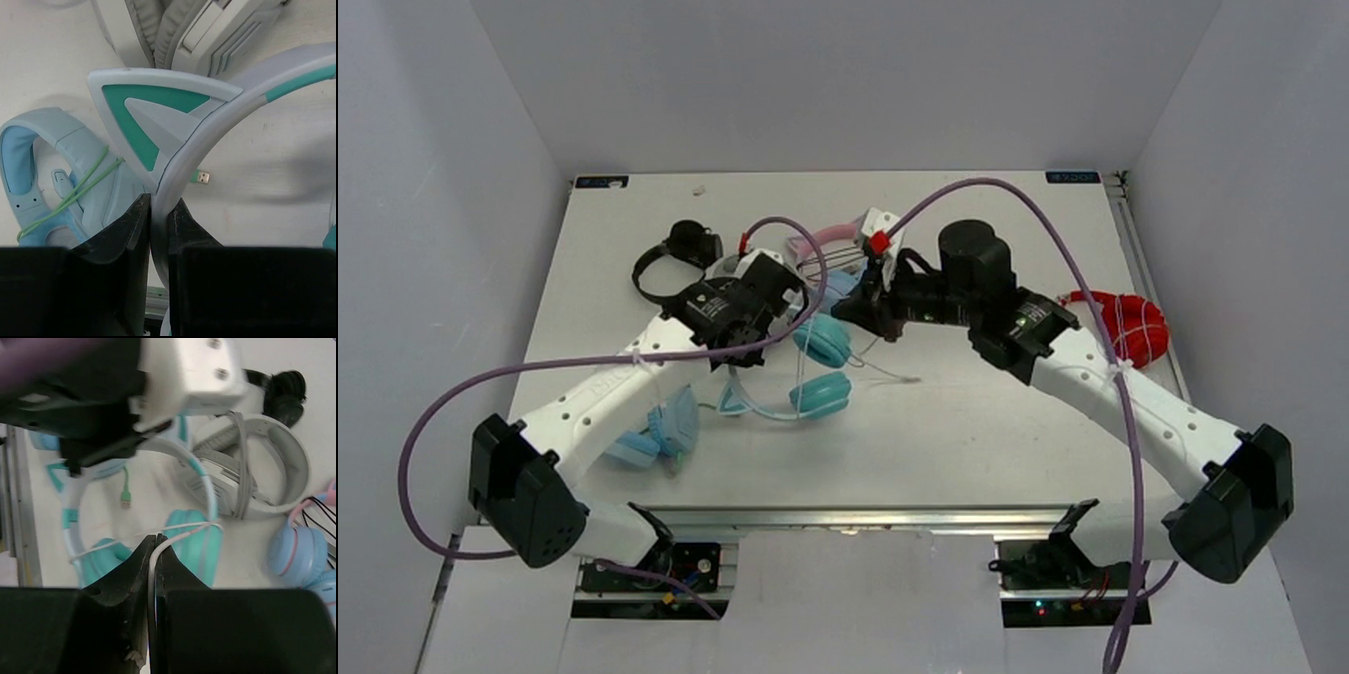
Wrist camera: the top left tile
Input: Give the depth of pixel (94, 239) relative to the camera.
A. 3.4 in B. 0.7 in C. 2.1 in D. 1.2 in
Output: A. 3.4 in
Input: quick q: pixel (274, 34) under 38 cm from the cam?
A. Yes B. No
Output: A. Yes
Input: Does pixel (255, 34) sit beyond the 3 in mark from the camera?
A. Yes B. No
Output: A. Yes
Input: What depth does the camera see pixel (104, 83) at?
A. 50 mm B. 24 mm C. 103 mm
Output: C. 103 mm
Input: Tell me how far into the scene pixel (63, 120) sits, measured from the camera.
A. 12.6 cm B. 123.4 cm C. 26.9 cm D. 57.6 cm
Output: C. 26.9 cm
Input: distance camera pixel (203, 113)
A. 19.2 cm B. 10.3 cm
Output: B. 10.3 cm
